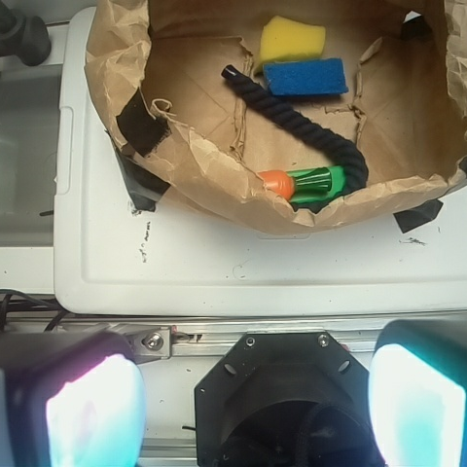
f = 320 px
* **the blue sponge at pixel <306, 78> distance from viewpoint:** 26.5 cm
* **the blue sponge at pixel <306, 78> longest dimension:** 6.8 cm
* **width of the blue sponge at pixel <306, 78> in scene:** 3.0 cm
